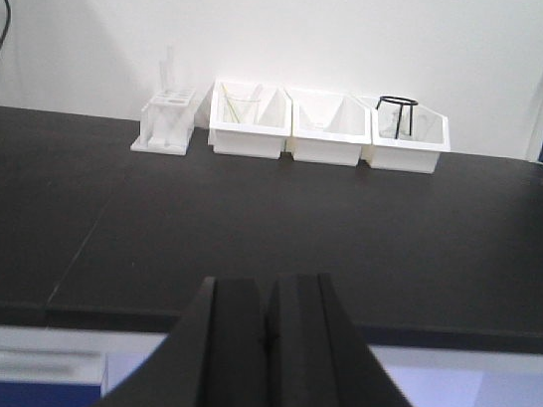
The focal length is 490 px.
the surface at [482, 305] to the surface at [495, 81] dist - 0.793 meters
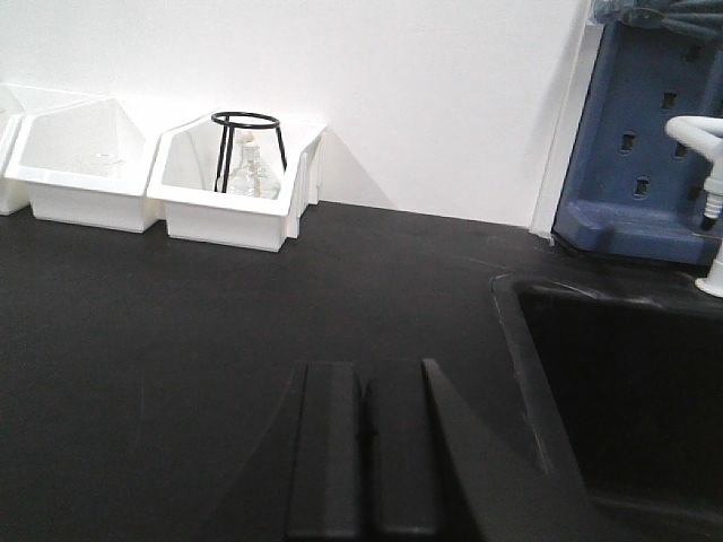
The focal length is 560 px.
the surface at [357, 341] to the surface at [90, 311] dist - 0.228 meters
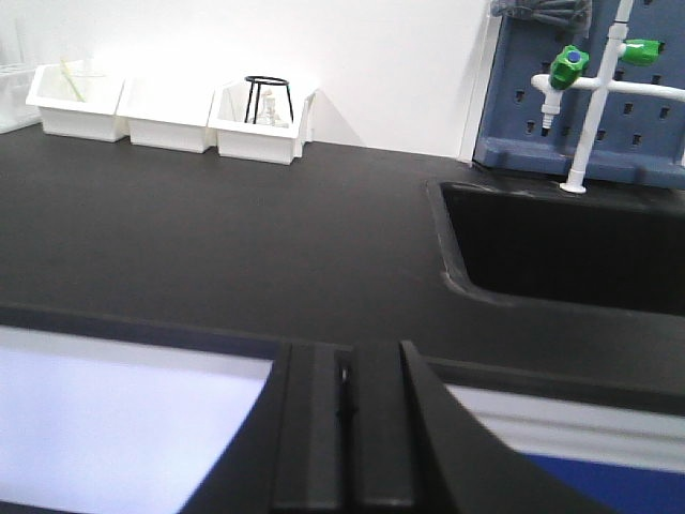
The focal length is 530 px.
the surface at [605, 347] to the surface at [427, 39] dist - 0.743 meters
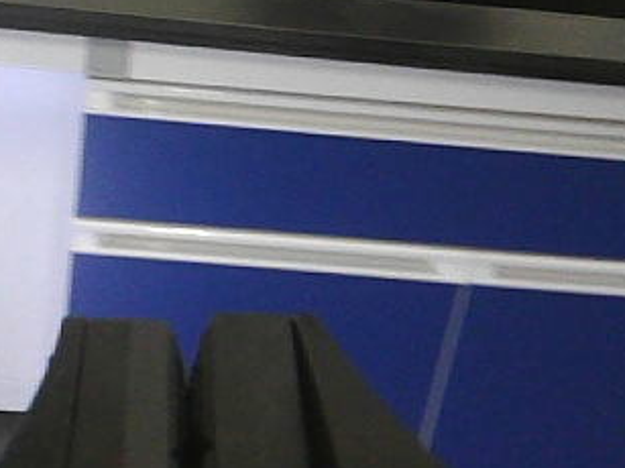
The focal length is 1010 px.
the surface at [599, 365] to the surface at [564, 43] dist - 0.356 meters
